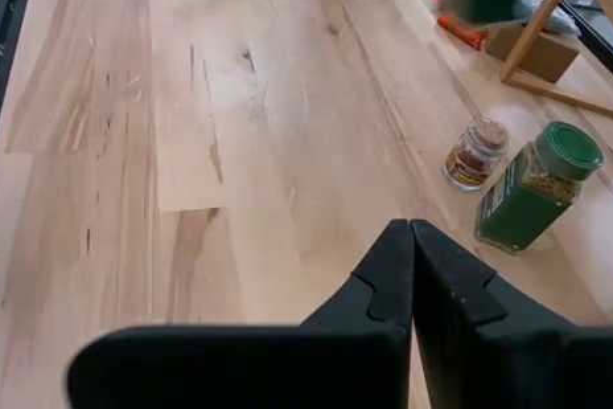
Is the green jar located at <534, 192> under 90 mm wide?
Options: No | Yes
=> Yes
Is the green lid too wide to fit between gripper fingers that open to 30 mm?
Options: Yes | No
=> Yes
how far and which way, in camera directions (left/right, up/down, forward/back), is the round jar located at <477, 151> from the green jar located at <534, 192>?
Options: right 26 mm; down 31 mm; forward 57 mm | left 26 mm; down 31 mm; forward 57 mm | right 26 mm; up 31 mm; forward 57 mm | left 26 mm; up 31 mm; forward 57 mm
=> left 26 mm; up 31 mm; forward 57 mm
